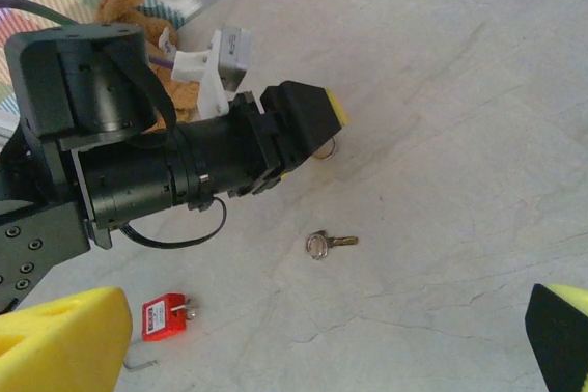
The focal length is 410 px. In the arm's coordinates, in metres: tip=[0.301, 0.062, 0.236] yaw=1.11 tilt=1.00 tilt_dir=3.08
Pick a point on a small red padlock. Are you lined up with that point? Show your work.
Small red padlock: pixel (166, 313)
Spot straight below the gripper: (506, 328)
Gap right in the picture ≈ -0.320 m
Gap up in the picture ≈ 0.019 m
Picture right, in the arm's axes = (cos(yaw), sin(yaw)) = (cos(1.11), sin(1.11)) = (0.445, 0.896)
Picture up, in the arm's axes = (-sin(yaw), cos(yaw)) = (-0.896, 0.445)
Move = gap right × picture right + gap up × picture up = -0.320 × (0.445, 0.896) + 0.019 × (-0.896, 0.445) = (-0.159, -0.278) m
Target = tip + move = (0.301, 0.062) + (-0.159, -0.278) = (0.142, -0.216) m
Distance to move = √((-0.159)² + (-0.278)²) = 0.320 m
Lined up (within 0.02 m)? 0.320 ≥ 0.02, so no
